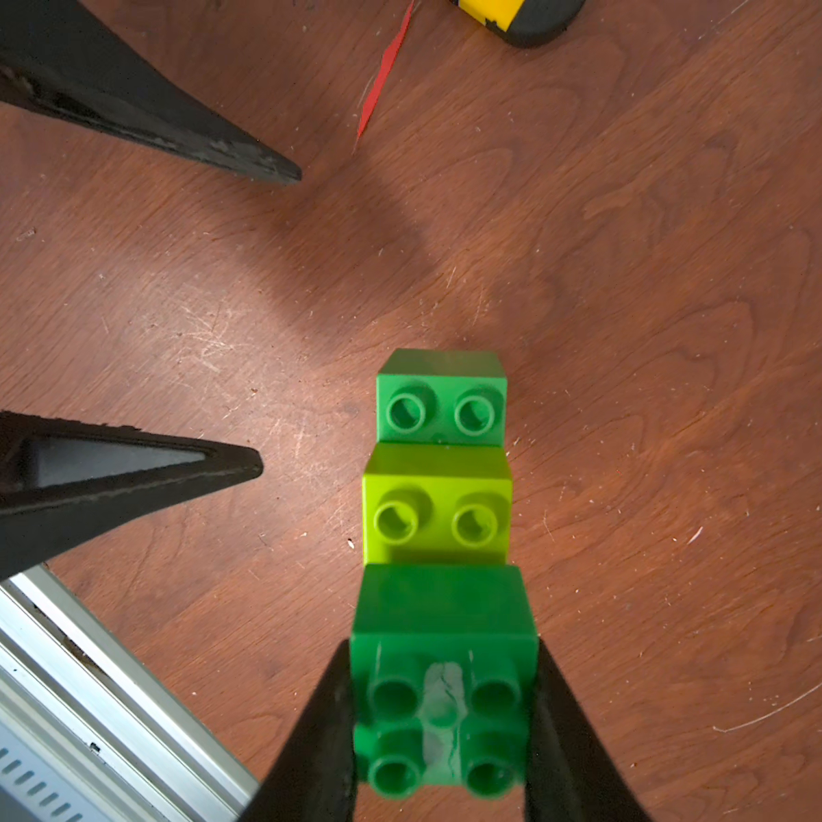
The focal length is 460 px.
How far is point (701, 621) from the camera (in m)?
0.291
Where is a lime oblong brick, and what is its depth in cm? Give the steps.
Pixel: (436, 492)
Edge pixels: (362, 503), (511, 504)
Span in the image = sqrt((511 - 362)^2 + (504 - 503)^2) = 149 px
Real span: about 3.1 cm
Distance = focal length * real span / span in the image = 460 * 3.1 / 149 = 9.6 cm
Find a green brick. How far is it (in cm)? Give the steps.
Pixel: (445, 638)
Edge pixels: (353, 681), (533, 682)
Span in the image = sqrt((533 - 353)^2 + (682 - 681)^2) = 180 px
Real span: about 3.2 cm
Distance = focal length * real span / span in the image = 460 * 3.2 / 180 = 8.2 cm
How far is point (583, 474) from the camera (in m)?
0.263
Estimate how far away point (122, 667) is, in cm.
29.4
